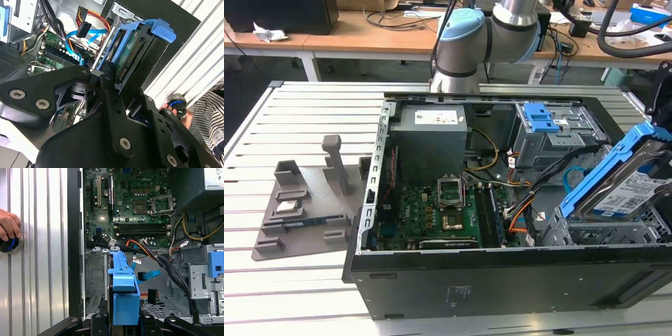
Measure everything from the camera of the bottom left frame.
> If you stretched a string from pixel (64,219) straight to the round blue-lit button at (6,243), how long would it be?
about 6.6 in
> The round blue-lit button at (6,243) or pixel (189,274), farther from camera?
the round blue-lit button at (6,243)
> Can you measure pixel (189,274) to pixel (127,273)?
about 7.5 in
> Report the point-to-point distance between pixel (198,304) and pixel (88,185).
about 16.0 in
